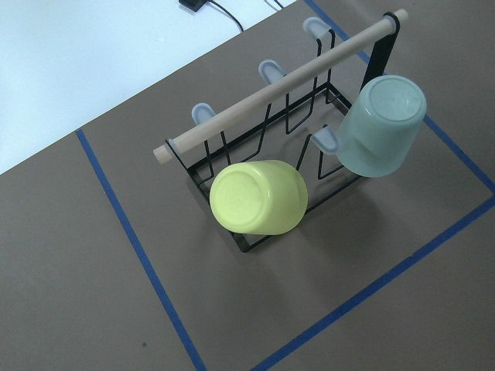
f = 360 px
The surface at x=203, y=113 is 16.1 cm above the work surface.
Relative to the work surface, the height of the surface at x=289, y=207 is 13.5 cm.
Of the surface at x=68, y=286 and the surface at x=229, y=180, the surface at x=68, y=286 is lower.
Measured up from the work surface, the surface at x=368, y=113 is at 15.2 cm.
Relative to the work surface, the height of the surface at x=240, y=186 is 16.2 cm.
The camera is 44.0 cm above the work surface.
